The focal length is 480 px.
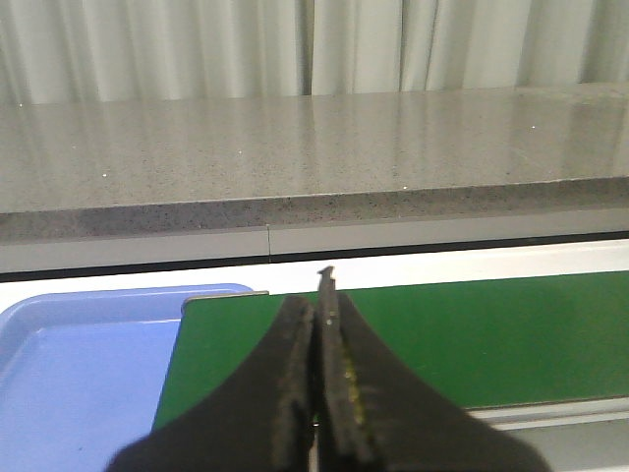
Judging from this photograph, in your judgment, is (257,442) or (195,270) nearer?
(257,442)

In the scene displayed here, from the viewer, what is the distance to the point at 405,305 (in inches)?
16.82

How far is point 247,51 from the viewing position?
1081mm

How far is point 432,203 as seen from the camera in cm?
60.8

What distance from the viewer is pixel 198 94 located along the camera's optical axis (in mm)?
1131

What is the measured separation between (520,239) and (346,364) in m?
0.631

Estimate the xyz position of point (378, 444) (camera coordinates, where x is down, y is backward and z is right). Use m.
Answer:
(0.028, -0.059, 0.008)

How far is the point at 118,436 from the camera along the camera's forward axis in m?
0.393

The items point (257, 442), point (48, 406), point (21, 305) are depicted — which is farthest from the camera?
point (21, 305)

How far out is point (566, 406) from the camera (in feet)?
1.088

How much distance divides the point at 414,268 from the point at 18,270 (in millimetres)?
496

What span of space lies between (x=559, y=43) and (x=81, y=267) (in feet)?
3.740

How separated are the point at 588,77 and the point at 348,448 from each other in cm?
135.4

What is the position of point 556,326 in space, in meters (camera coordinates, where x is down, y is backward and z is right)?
(0.091, -0.391, 0.194)

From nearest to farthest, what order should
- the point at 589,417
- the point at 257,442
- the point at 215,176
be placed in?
the point at 257,442 → the point at 589,417 → the point at 215,176

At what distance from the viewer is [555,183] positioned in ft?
1.986

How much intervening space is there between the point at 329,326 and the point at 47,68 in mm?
1186

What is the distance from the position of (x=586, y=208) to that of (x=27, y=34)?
3.596 ft

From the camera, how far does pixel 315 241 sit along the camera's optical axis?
62.7 cm

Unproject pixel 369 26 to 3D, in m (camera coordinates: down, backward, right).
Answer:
(-0.419, -1.078, 0.120)

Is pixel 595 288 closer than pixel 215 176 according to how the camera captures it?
Yes

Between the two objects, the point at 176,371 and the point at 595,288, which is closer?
the point at 176,371

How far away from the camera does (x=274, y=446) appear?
0.059 m
